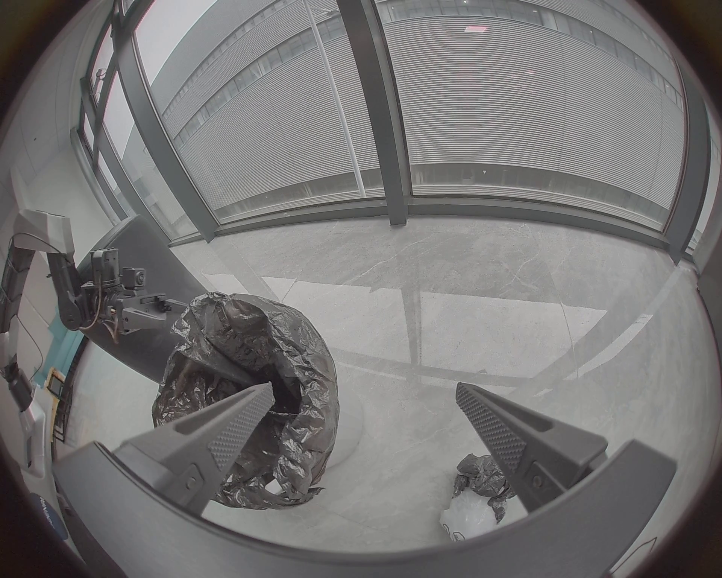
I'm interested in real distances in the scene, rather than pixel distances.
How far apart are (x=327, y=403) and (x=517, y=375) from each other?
14.82 inches

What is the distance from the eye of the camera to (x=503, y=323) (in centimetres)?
37.8

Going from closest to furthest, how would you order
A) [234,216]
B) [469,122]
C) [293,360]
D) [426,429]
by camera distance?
[293,360]
[426,429]
[469,122]
[234,216]

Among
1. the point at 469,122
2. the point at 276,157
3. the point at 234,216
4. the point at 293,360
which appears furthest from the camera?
the point at 234,216

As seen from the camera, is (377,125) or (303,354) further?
(377,125)

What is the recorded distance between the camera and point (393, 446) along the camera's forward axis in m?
0.28

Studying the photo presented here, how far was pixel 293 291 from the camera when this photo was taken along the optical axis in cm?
62.7

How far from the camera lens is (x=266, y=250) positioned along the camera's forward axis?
2.914 feet

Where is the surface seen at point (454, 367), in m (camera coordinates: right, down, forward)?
(0.184, 0.153, 0.352)

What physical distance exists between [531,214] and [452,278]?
0.47 m

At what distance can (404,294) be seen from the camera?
1.664ft

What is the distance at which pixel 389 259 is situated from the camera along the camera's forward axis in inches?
24.15

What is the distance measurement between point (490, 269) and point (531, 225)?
0.33m

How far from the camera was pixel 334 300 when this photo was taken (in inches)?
21.77

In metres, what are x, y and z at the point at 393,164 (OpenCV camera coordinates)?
(0.108, -0.425, 0.585)

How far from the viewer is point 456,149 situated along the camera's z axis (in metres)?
0.57

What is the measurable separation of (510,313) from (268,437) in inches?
22.10

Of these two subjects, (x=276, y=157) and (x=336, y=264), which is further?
(x=276, y=157)

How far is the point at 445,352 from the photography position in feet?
1.24

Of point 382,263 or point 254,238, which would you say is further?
point 254,238

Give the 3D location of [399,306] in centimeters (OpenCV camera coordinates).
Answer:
(9.6, 3.9, 48.4)

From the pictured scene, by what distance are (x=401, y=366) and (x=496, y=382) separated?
7.55 inches

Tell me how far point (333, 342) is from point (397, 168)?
1.929ft
